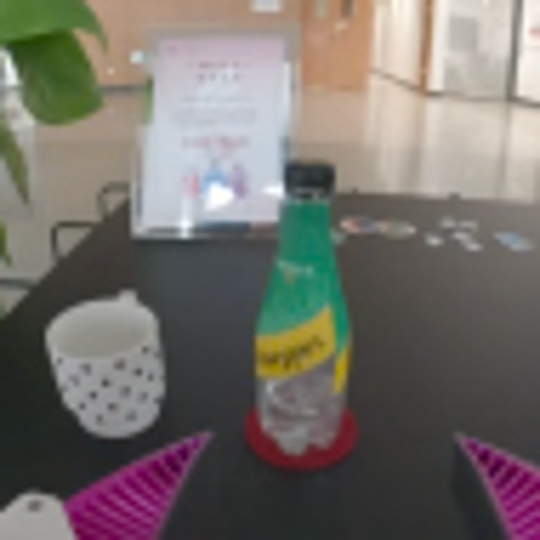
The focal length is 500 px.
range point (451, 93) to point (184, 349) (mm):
6921
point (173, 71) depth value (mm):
719
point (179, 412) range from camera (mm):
397
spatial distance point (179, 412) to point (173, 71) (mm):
536
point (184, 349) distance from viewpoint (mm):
481
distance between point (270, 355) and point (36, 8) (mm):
451
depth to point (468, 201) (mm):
957
